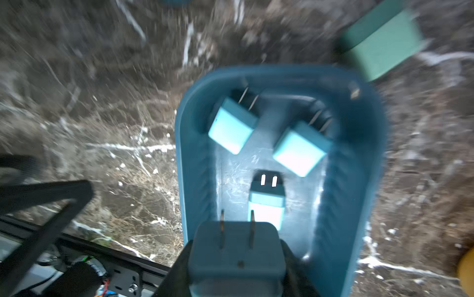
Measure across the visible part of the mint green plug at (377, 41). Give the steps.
Physical span ≈ 4.6 cm
Edge pixels: (362, 17), (394, 67)
Span in the image = sqrt((394 - 362)^2 + (67 - 17)^2) = 59 px
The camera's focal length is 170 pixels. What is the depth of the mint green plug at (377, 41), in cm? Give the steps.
Distance from the camera = focal length * physical span / span in the image = 170 * 4.6 / 59 = 13.3 cm
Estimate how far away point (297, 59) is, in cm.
17.1
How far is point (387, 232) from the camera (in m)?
0.198
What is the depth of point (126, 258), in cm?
30.1
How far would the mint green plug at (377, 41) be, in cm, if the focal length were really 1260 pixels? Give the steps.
Distance from the camera = focal length * physical span / span in the image = 1260 * 4.6 / 59 = 98.2 cm
